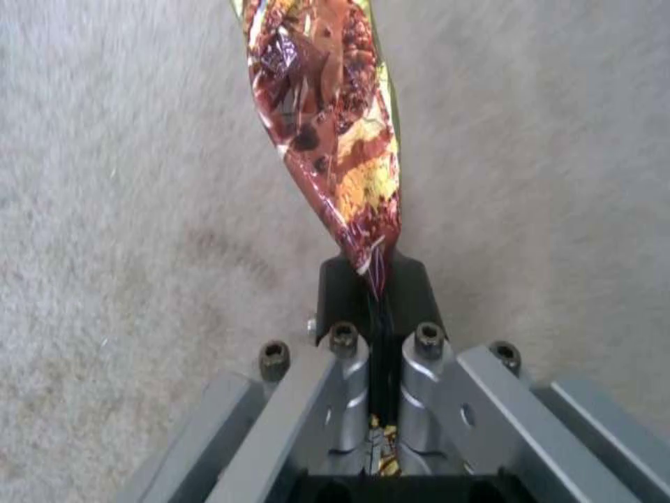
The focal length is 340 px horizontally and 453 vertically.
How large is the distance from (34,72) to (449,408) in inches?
9.51

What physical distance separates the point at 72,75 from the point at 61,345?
110mm

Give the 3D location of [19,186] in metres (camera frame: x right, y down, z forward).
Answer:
(-0.164, -0.025, 0.174)

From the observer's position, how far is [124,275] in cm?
17.4

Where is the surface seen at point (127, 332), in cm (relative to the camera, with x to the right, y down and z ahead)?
(-10.6, 3.1, 17.1)

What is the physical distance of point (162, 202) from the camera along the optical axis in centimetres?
18.2

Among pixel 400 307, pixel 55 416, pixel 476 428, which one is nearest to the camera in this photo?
pixel 476 428

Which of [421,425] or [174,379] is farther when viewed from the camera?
[174,379]

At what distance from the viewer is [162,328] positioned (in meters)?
0.174

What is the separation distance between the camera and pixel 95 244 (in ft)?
0.570

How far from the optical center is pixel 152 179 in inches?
7.21

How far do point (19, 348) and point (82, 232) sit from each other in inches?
1.97

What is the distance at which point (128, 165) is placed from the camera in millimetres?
182

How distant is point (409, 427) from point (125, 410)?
144 mm

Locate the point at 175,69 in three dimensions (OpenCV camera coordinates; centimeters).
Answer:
(-9.2, -7.8, 19.4)

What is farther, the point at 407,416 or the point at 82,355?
the point at 82,355

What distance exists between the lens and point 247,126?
7.65 inches

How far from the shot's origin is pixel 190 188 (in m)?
0.185

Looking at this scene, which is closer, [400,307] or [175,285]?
[400,307]

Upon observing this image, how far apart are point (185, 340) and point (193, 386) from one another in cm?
1.8

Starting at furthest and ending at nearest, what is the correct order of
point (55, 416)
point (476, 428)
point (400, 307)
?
1. point (55, 416)
2. point (400, 307)
3. point (476, 428)

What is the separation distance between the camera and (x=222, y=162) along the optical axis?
0.623ft

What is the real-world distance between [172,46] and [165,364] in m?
0.134
